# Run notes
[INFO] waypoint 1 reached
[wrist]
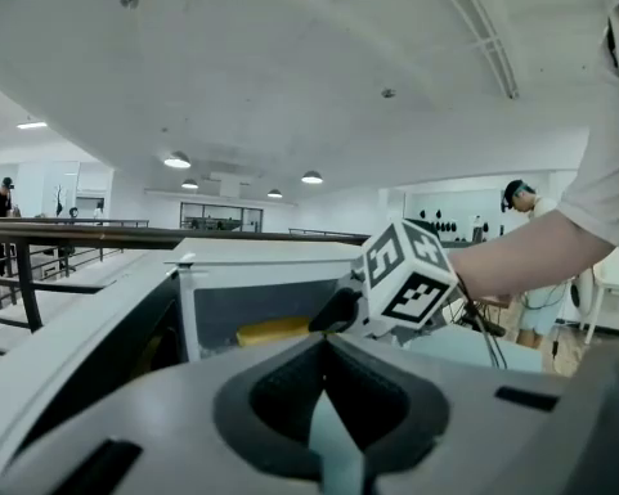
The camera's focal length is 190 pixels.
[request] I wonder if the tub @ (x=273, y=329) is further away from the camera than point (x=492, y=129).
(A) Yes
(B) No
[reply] B
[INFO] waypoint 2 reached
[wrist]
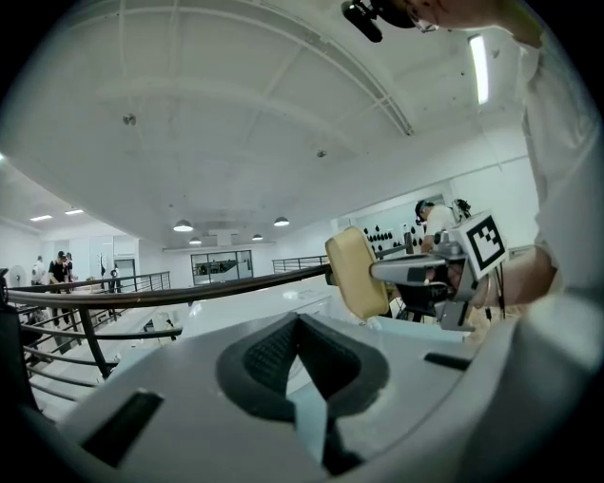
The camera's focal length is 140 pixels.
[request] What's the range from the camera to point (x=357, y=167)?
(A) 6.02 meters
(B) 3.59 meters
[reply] B
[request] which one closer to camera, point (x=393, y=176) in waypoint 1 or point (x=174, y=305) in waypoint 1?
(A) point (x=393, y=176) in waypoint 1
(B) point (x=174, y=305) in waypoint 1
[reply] B
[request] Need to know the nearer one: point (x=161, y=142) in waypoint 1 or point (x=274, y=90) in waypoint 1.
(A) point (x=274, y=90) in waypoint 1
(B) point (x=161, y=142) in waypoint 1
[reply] A
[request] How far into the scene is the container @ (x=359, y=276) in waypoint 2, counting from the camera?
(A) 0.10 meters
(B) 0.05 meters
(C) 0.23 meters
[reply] C
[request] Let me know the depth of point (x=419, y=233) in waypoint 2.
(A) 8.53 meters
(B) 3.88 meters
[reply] B
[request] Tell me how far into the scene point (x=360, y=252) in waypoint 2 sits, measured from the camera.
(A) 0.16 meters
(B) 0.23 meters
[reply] B
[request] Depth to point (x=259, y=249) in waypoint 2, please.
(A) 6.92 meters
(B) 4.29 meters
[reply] A
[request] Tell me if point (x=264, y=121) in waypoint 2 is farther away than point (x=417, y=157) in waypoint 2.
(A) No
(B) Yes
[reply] A
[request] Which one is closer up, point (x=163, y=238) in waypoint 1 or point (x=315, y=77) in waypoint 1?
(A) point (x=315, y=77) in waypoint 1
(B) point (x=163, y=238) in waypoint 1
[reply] B
